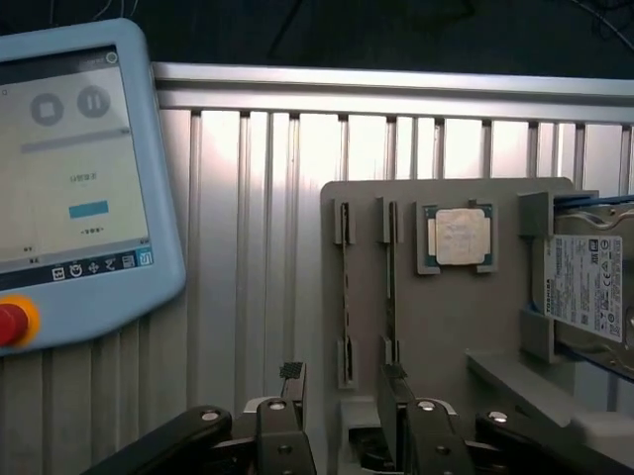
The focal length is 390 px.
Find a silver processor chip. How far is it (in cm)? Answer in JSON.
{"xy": [462, 237], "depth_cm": 30.1}
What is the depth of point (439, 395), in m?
0.32
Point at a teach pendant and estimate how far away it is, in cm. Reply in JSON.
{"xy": [70, 197], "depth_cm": 28.3}
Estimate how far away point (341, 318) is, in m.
0.32
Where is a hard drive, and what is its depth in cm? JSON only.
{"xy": [584, 287], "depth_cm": 25.0}
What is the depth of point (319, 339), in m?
0.32
